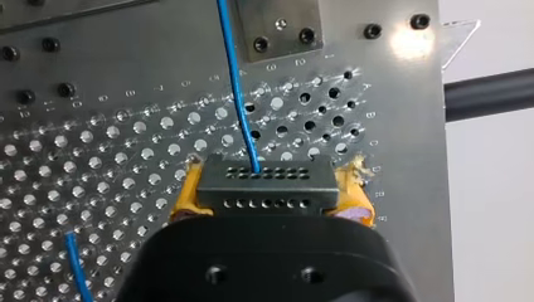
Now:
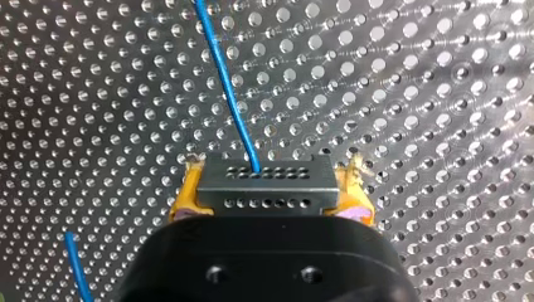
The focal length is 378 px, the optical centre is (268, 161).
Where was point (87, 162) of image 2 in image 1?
out of view
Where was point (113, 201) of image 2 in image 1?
out of view
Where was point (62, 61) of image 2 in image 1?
out of view
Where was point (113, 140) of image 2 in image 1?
out of view
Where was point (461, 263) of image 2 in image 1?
out of view
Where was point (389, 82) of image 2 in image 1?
[26, 286]
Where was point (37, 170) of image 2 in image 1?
out of view
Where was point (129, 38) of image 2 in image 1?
out of view
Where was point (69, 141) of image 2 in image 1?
out of view
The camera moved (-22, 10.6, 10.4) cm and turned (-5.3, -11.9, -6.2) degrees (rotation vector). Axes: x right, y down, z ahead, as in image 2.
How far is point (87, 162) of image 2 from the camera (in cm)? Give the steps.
Match in image 1: out of view, so can't triangulate
Estimated depth ≈ 35.5 cm
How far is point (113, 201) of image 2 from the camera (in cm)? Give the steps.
Match in image 1: out of view, so can't triangulate
Estimated depth ≈ 36.1 cm
